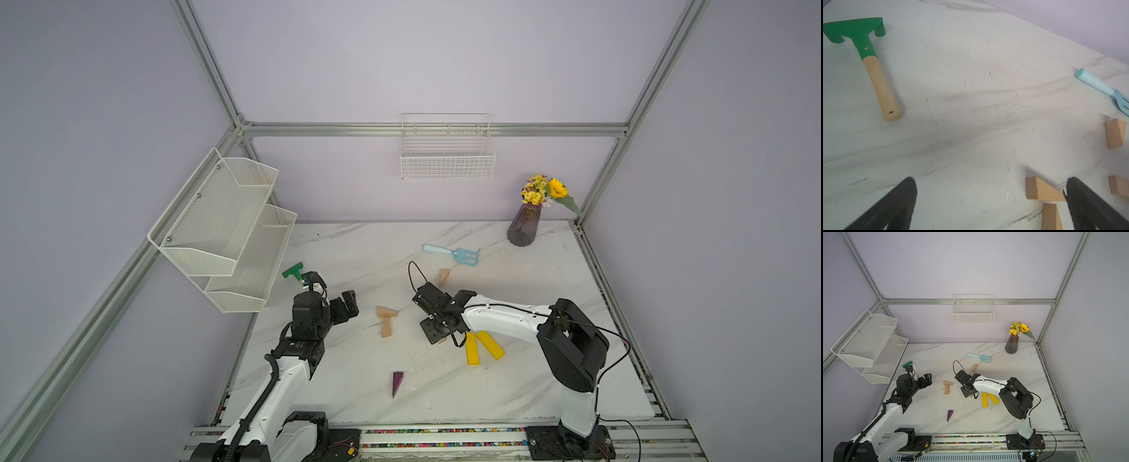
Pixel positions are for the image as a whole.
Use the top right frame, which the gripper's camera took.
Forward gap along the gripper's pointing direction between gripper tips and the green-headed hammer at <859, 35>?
166 millimetres

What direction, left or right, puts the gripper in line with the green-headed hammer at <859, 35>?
left

